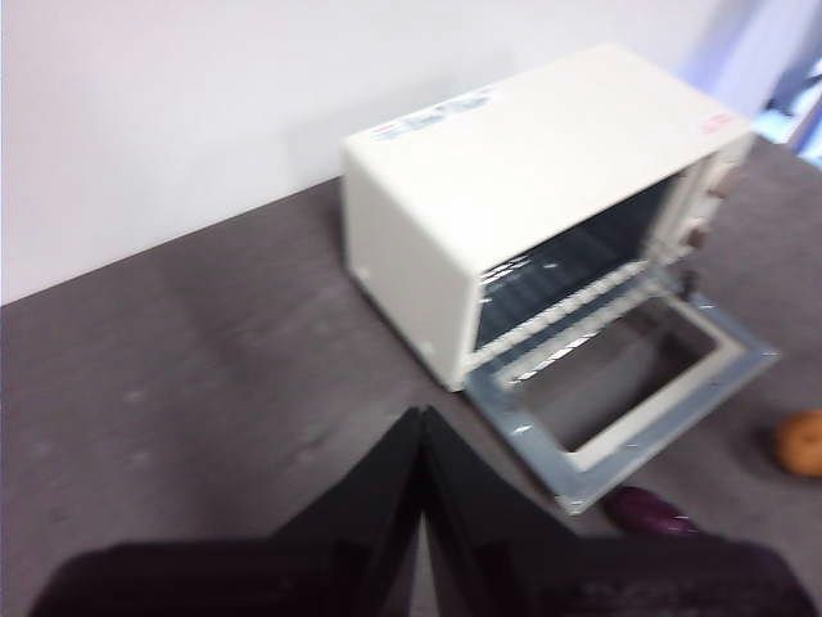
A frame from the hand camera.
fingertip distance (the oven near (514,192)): 0.404 m
